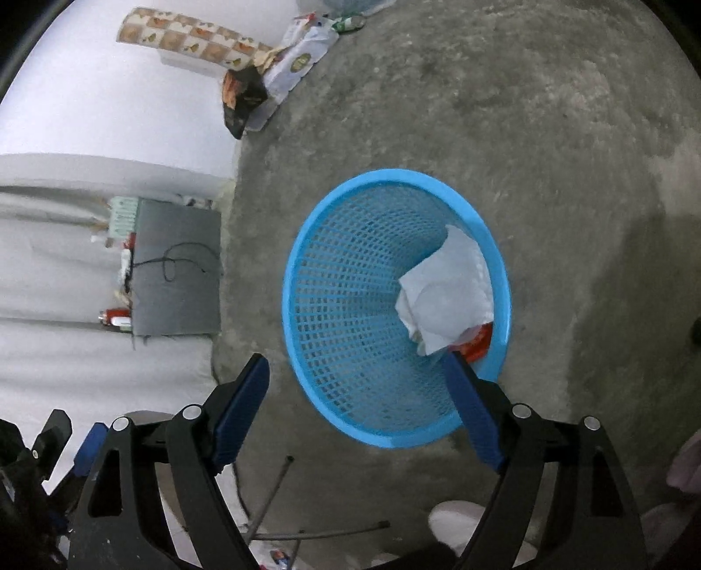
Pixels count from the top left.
Taking 40 centimetres as the threshold, is the point at (288,254) beyond it from the camera? (Y/N)
Y.
Estimate how far from the lens the point at (549,260) is. Reply in plain English.
Somewhere near 31 centimetres.
Compute the depth difference, the point at (580,314) minus the point at (432,184). Reply in plain English.
8 centimetres, approximately.
Guess how far the point at (444,151) is from the lens. Reply in plain English.
Looks like 42 centimetres.
Is the camera more than 30 centimetres away from the point at (455,79)? (Y/N)
Y.
i need the depth for the point at (518,202)
Reply in plain English.
Its depth is about 34 centimetres.
How far from the point at (288,254) is the point at (432,184)? Reply in plain English.
About 58 centimetres.
